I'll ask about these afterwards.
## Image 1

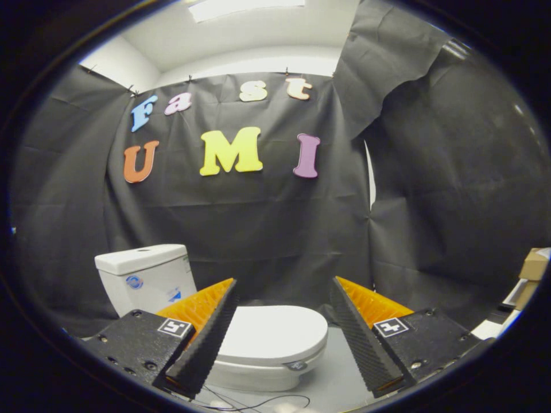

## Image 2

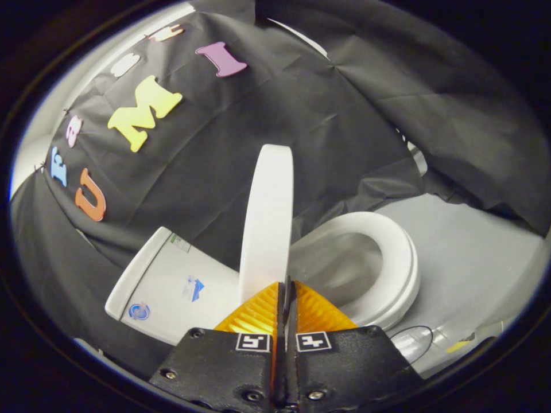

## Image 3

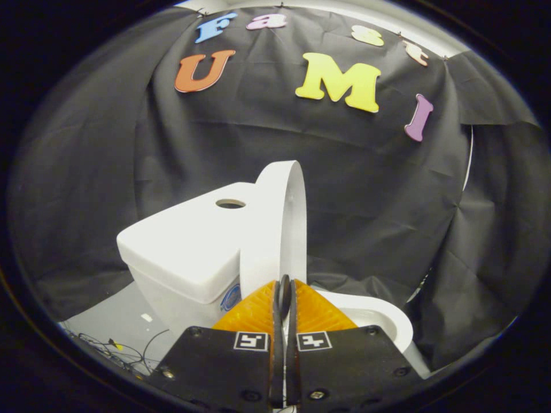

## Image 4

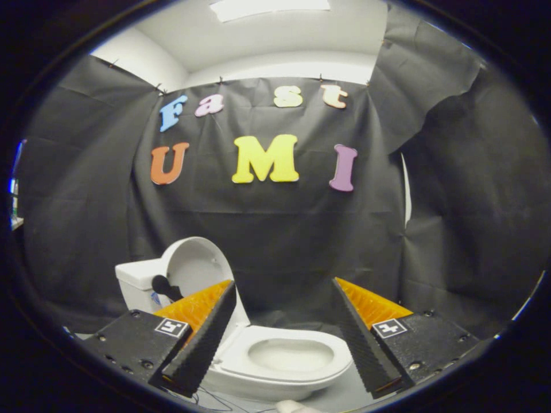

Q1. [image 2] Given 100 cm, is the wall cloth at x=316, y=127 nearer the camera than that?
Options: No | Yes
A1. Yes

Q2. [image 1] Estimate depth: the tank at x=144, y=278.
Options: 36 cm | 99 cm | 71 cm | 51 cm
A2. 36 cm

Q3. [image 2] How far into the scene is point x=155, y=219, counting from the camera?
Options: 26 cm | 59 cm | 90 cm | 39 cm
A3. 90 cm

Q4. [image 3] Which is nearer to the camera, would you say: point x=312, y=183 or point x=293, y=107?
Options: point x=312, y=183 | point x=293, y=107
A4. point x=293, y=107

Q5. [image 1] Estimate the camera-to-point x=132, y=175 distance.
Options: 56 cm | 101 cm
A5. 101 cm

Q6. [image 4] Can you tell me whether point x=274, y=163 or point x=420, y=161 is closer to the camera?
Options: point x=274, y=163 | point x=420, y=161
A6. point x=420, y=161

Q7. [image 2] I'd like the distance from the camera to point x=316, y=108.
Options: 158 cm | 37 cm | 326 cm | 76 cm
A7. 76 cm

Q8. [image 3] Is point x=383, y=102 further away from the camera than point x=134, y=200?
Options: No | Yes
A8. No

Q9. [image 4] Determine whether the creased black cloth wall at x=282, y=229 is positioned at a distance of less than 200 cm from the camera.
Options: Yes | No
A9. Yes

